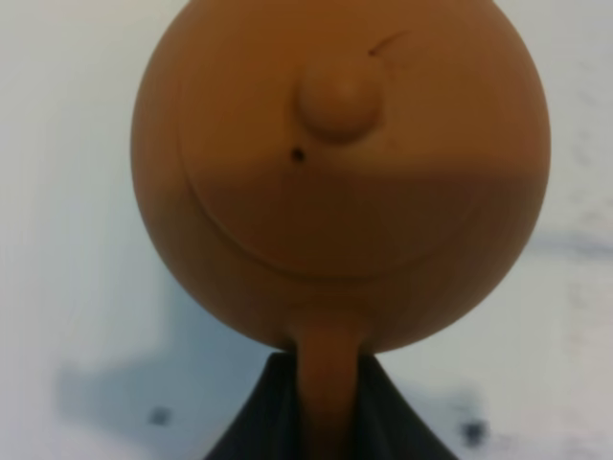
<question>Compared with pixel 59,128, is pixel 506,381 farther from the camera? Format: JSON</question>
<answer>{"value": false}</answer>
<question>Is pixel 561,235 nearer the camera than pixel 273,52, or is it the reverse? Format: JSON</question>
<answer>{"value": "pixel 273,52"}</answer>
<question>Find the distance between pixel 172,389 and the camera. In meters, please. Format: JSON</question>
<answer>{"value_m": 0.267}</answer>
